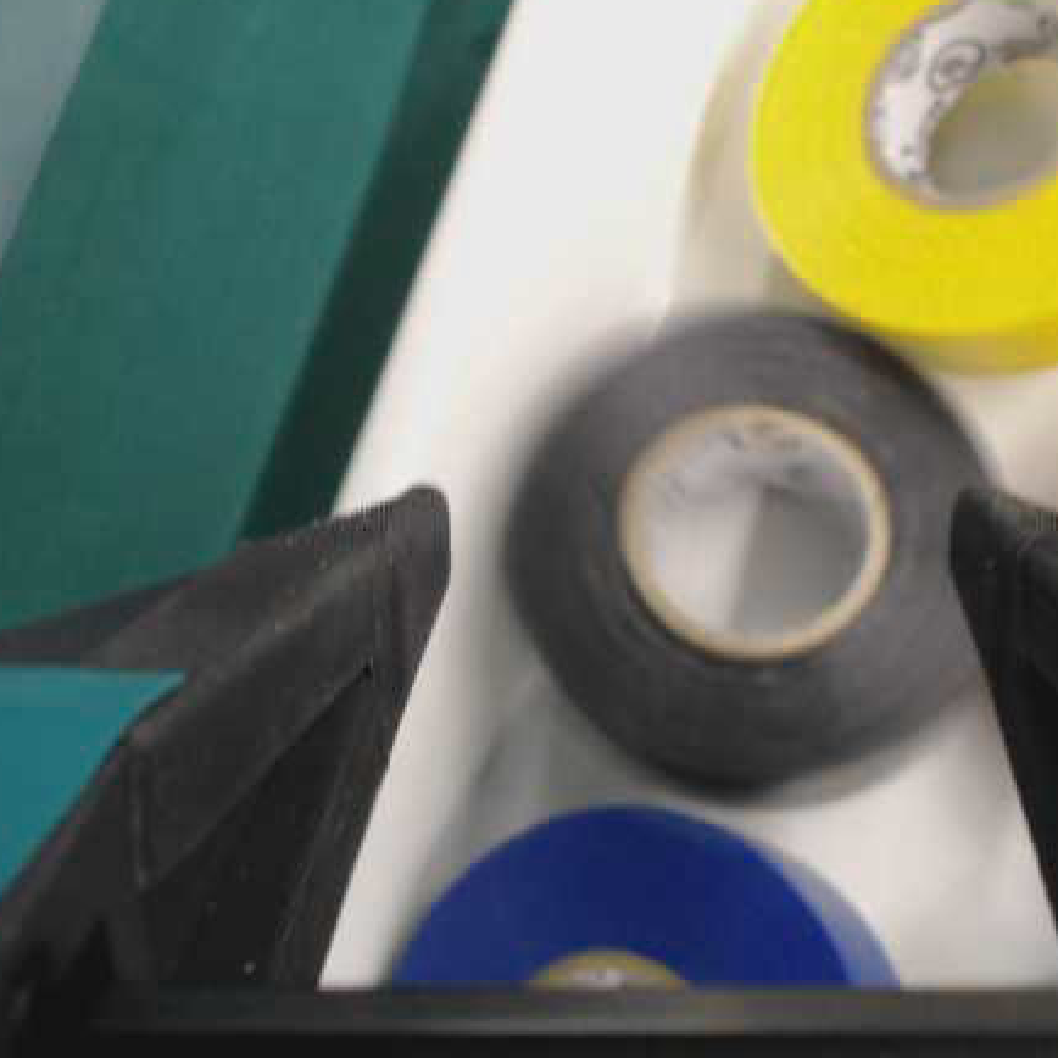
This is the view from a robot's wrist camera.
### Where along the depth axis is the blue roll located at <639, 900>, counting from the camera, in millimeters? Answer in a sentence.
The depth of the blue roll located at <639, 900> is 198 millimeters.

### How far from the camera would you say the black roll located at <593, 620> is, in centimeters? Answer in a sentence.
The camera is separated from the black roll located at <593, 620> by 22.8 centimeters.

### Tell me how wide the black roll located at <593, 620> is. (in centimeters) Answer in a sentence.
To grasp the black roll located at <593, 620>, the gripper must open about 7.0 centimeters.

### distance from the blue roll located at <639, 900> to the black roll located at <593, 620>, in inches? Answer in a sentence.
As the crow flies, the blue roll located at <639, 900> to the black roll located at <593, 620> is 1.8 inches.

